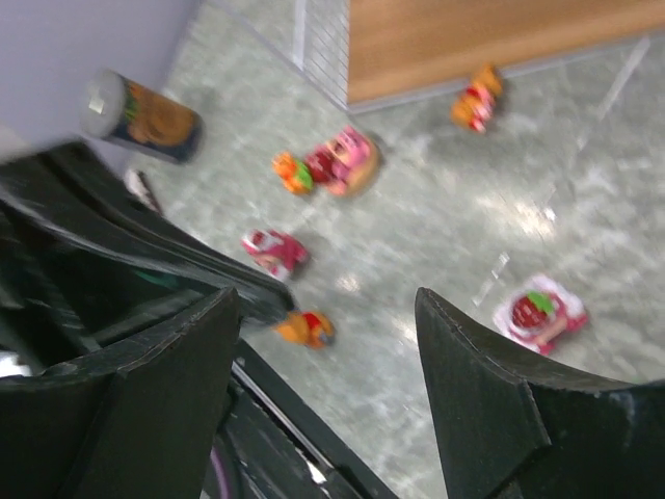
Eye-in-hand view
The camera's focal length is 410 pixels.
How far is the pink figurine at (277, 252) from my fingertips? Use centimetres. Answer in JSON.
=> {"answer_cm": 23.3}
Please find the distance between the pink toy at (543, 311) and the gripper's fingertips. Use centimetres. Answer in JSON.
=> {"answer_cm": 15.1}
